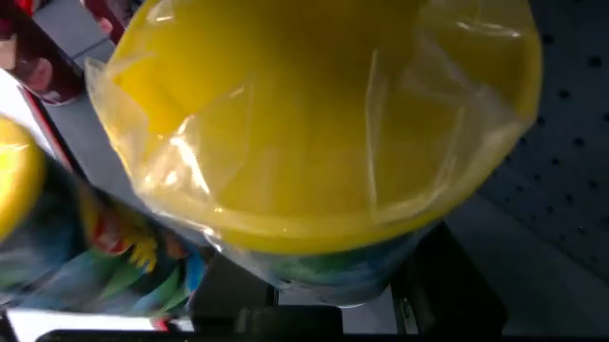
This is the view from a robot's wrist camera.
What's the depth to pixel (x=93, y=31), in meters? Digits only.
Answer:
0.47
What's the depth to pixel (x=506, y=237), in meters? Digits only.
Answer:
0.28
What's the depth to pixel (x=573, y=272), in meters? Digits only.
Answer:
0.26
